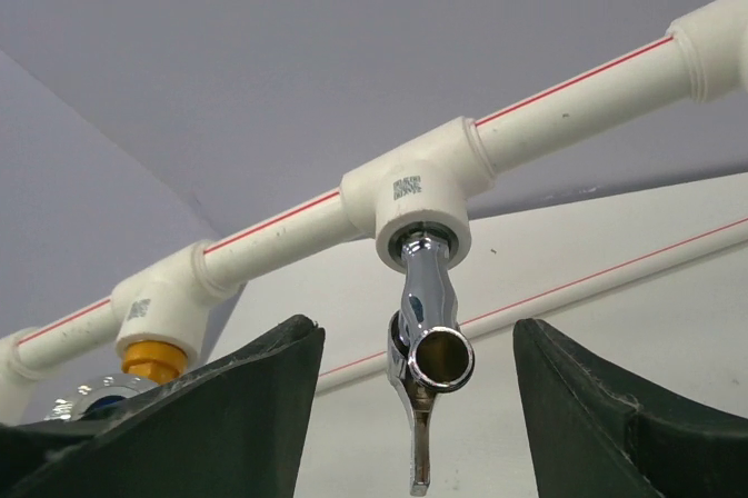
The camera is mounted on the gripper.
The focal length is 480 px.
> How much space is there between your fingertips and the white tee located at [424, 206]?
4.9 centimeters
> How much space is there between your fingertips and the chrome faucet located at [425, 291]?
1.9 centimeters
